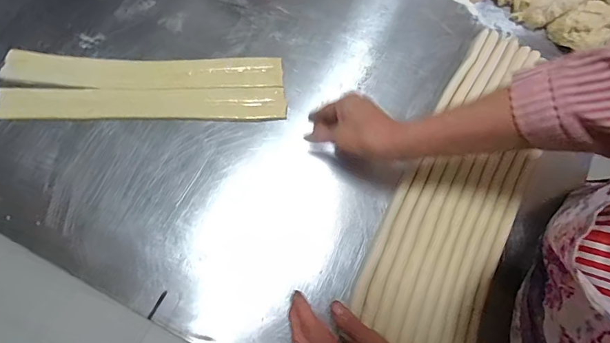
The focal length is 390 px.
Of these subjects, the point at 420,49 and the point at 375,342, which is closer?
the point at 375,342

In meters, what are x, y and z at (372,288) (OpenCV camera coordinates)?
(0.081, 0.141, 0.467)

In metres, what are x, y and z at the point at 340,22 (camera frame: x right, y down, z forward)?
(0.054, -0.223, 0.581)

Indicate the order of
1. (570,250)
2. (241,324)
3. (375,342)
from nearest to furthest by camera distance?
(570,250) < (375,342) < (241,324)

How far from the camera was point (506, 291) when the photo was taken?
46.3cm

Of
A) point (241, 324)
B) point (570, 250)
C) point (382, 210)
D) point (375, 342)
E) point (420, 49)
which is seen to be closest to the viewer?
point (570, 250)

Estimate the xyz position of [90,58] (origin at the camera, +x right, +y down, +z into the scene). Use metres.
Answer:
(-0.298, -0.158, 0.545)

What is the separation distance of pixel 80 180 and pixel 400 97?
442 mm

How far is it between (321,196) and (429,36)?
0.298 metres

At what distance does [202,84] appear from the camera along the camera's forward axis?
536 millimetres

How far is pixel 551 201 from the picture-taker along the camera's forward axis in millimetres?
528

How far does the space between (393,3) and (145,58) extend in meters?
0.373

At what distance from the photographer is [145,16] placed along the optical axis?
574mm

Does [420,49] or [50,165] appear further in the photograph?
[420,49]

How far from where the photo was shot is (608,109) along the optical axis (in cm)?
30.1

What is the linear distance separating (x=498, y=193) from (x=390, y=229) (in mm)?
141

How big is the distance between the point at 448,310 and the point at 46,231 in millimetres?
493

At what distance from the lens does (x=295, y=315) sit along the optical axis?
407 mm

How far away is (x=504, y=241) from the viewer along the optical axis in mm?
474

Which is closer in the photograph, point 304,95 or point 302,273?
point 302,273

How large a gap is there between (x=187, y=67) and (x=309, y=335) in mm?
382

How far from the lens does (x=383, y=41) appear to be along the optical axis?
57.3 cm

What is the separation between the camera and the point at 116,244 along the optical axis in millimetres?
478
